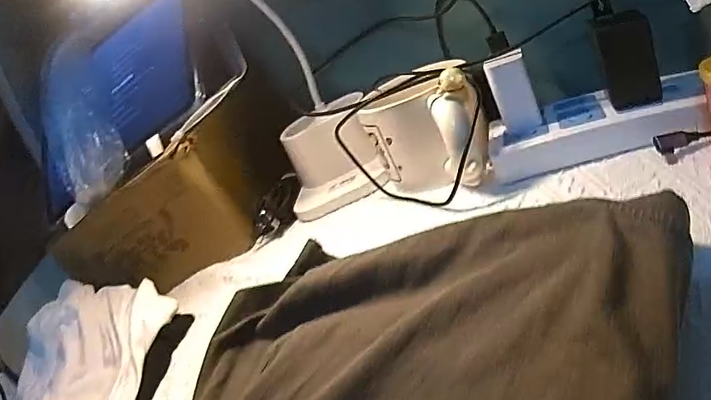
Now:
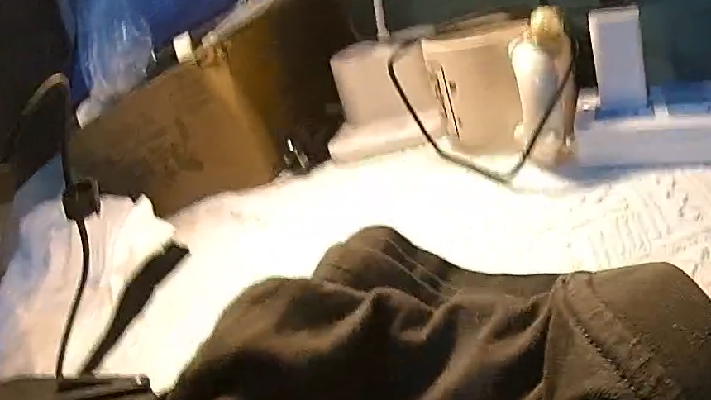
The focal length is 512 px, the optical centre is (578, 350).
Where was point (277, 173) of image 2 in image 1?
[255, 239]
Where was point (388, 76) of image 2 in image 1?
[335, 142]
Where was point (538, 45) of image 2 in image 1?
[449, 95]
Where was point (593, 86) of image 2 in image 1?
[498, 118]
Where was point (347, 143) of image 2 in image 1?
[309, 202]
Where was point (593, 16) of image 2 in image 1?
[486, 65]
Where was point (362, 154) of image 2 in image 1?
[324, 209]
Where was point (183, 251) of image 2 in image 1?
[189, 317]
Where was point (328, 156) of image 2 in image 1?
[295, 217]
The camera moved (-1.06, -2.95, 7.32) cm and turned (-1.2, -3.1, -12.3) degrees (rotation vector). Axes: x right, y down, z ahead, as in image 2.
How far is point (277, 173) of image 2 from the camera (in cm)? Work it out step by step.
In image 1: (255, 239)
Lens distortion: too large to triangulate
Depth ≈ 34.3 cm
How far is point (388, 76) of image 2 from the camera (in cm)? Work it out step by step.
In image 1: (335, 142)
Lens distortion: too large to triangulate
Depth ≈ 32.7 cm
